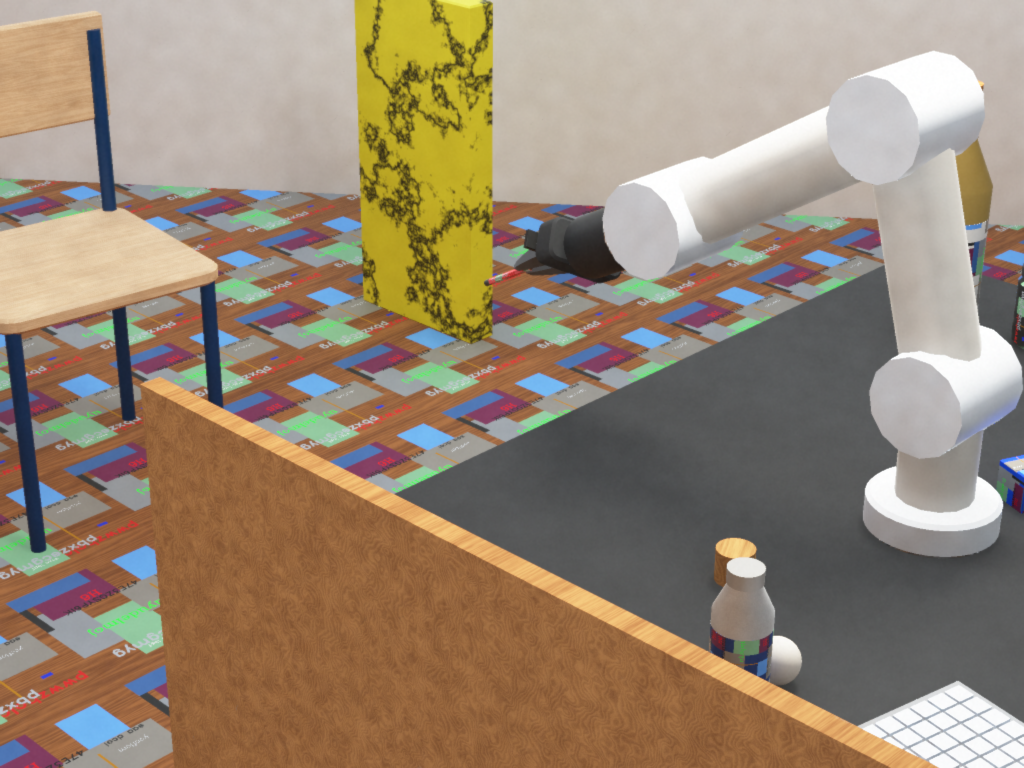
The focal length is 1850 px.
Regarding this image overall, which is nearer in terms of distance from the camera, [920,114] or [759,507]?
[920,114]

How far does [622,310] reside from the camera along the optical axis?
4365 millimetres

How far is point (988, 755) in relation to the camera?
4.573 ft

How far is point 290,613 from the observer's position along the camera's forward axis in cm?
148.1

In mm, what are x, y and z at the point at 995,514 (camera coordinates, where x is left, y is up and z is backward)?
(-444, -120, -1695)

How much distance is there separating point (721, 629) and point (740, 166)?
476 mm

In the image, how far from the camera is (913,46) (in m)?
4.728

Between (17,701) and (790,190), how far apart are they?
5.785ft

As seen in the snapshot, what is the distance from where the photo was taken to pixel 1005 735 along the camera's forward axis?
1.417 m

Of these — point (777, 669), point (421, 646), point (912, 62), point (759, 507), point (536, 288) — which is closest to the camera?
point (421, 646)

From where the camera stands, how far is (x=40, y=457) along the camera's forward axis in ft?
12.060

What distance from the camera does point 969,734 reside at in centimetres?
141.7

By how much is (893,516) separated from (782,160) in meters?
0.341

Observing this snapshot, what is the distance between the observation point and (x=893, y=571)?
1.666 m

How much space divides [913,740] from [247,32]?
3.851 metres

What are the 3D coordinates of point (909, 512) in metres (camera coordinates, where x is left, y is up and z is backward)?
(-0.365, -0.118, -1.693)

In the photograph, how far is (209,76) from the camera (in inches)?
196.41

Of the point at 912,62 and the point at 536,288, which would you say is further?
the point at 536,288

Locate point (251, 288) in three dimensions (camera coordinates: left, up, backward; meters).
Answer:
(0.631, 0.231, -4.473)

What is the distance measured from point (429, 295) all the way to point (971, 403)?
2680mm

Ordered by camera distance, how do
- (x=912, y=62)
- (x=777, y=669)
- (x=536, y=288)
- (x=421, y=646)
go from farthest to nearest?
1. (x=536, y=288)
2. (x=912, y=62)
3. (x=777, y=669)
4. (x=421, y=646)

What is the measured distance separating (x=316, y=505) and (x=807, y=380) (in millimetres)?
788

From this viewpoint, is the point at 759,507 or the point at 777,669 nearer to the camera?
the point at 777,669
